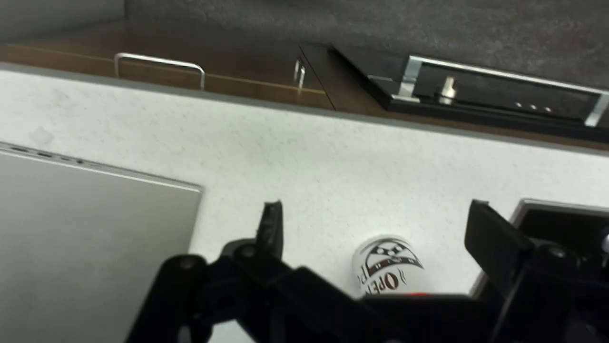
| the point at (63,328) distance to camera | 44.8 cm |
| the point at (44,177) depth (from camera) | 35.9 cm |
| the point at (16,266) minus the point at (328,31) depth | -107.0 cm |
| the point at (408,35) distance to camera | 150.4 cm |
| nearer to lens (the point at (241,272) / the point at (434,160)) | the point at (241,272) |
